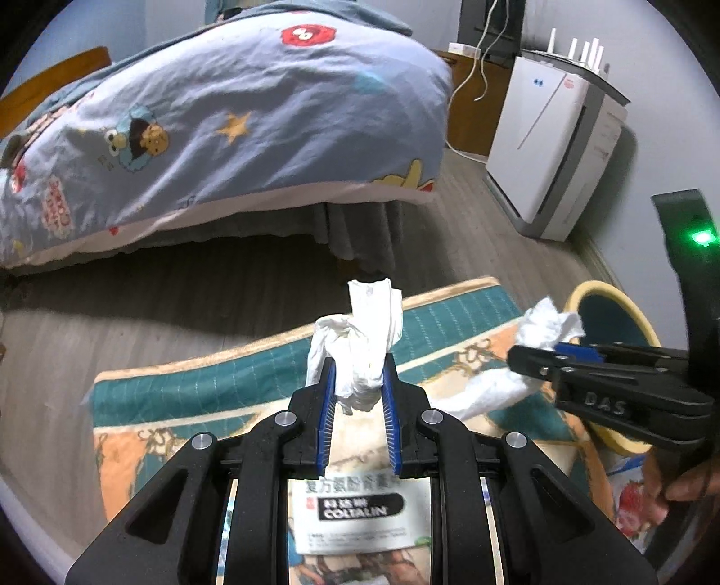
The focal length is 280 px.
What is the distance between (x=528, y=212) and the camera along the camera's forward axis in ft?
2.382

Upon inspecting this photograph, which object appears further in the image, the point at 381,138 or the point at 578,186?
the point at 578,186

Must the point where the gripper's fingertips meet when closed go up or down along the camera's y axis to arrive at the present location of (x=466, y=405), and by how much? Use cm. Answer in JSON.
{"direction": "down", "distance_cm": 3.3}

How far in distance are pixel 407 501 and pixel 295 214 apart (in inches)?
15.82

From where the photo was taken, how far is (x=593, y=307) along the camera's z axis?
1.033 feet

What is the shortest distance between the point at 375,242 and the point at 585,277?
75.3cm

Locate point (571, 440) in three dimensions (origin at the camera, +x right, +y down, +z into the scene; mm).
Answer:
(222, 150, 197)

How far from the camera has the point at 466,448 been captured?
0.062 metres

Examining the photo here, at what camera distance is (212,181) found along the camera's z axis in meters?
0.319

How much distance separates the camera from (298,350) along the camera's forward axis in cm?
24.8

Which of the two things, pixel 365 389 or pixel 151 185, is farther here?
pixel 151 185

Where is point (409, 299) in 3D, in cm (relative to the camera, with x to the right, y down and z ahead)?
(5.3, 0.2, 29.6)

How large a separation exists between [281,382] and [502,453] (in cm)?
20.5

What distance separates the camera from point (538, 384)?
0.151 m

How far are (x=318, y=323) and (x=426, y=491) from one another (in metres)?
0.155

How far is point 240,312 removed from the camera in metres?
0.542

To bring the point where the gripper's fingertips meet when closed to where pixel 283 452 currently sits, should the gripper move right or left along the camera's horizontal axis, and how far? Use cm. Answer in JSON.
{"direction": "left", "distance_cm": 2.1}

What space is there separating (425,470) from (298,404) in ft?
0.149

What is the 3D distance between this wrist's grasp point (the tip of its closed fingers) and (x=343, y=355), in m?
0.011

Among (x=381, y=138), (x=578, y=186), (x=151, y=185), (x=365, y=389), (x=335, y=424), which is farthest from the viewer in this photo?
(x=578, y=186)

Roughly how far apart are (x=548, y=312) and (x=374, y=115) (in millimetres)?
264

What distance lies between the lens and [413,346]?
0.865 feet

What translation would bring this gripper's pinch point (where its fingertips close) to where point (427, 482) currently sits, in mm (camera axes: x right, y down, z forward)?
(51, 106, 42)

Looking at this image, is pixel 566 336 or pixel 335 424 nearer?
pixel 566 336

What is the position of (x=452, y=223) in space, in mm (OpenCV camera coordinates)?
(274, -219, 773)

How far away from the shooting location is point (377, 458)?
19.8 centimetres

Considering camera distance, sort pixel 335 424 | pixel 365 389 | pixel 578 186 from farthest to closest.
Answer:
pixel 578 186, pixel 335 424, pixel 365 389
